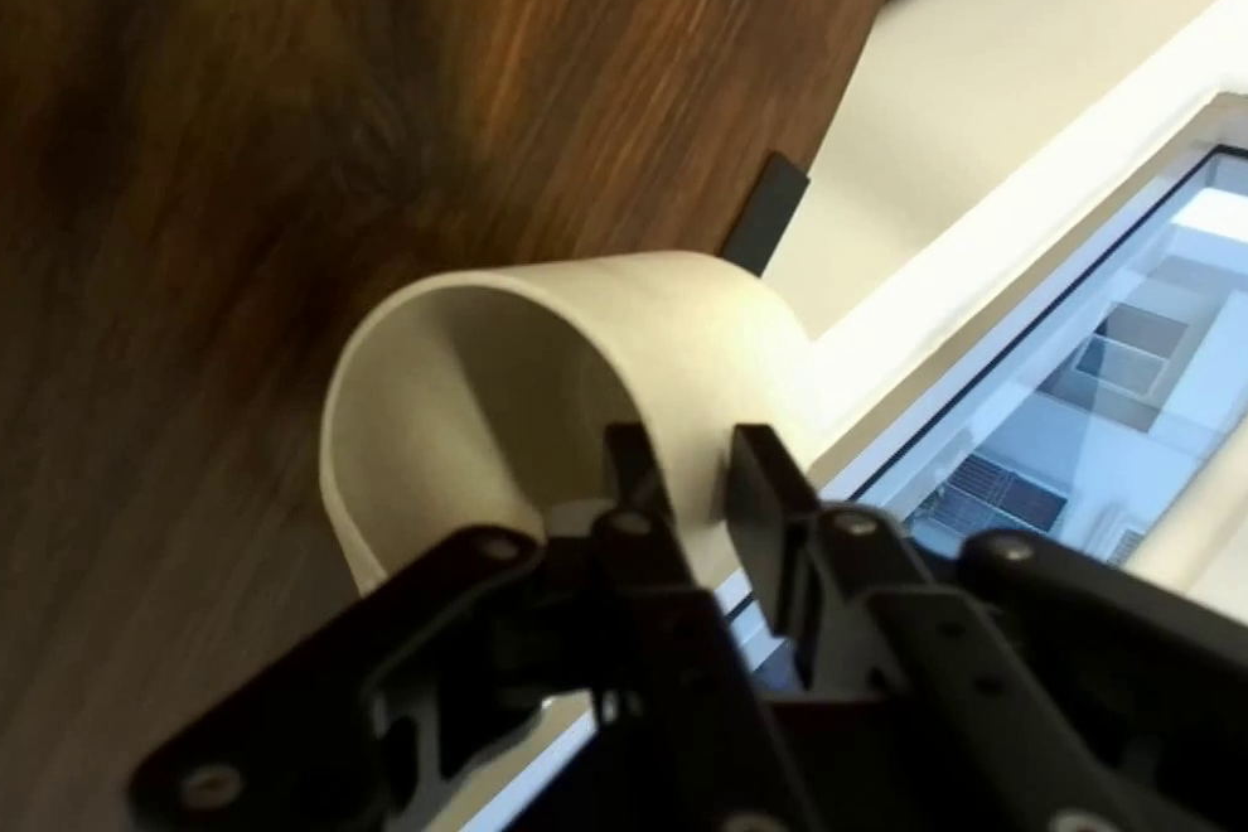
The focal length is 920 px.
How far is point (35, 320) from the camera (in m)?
0.173
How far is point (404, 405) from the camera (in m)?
0.207
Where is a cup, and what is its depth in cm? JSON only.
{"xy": [469, 420], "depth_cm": 22.4}
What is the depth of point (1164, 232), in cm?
109.0
